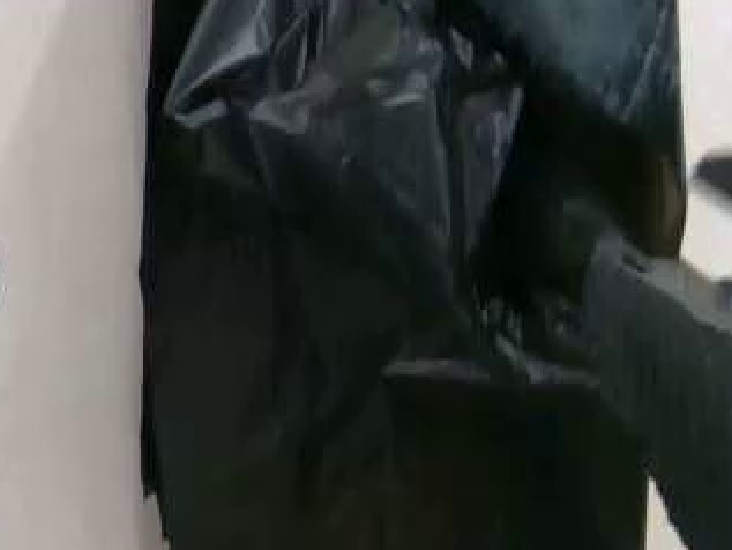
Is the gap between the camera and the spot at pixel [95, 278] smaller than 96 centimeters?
Yes.
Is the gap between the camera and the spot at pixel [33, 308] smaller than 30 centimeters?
No.
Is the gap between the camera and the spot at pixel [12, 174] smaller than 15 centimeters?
No.
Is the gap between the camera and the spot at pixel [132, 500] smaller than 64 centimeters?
Yes.
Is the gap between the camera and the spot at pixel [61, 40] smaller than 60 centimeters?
Yes.
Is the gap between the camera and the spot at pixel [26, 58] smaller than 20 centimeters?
No.
